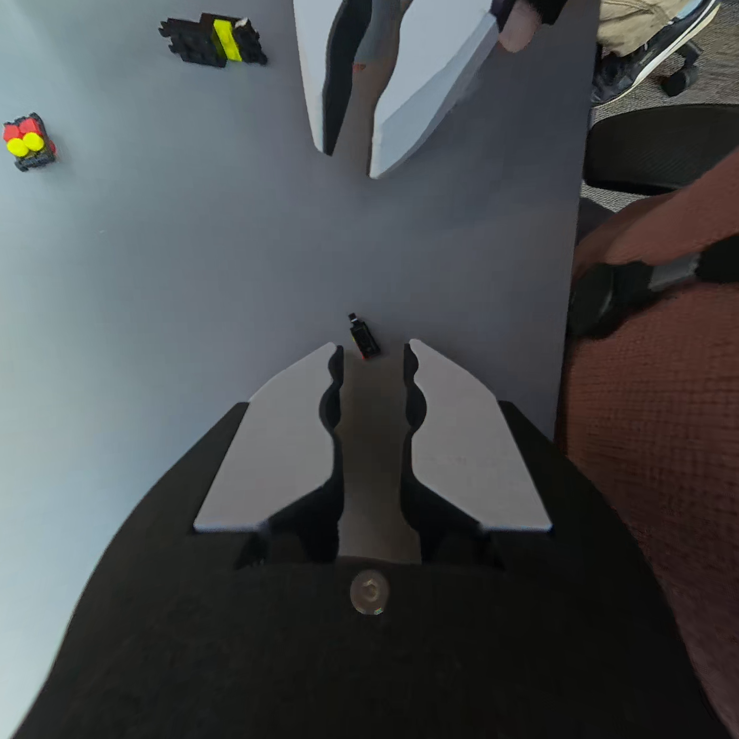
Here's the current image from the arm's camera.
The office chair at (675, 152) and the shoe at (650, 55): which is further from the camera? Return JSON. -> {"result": "shoe"}
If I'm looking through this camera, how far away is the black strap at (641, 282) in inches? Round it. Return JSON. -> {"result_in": 4}
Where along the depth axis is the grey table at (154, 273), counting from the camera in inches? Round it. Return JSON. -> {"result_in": 6}
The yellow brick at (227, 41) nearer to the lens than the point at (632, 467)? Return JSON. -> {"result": false}
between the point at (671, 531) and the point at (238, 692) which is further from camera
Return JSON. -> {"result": "point at (671, 531)"}
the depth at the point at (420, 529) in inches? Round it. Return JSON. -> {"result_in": 3}
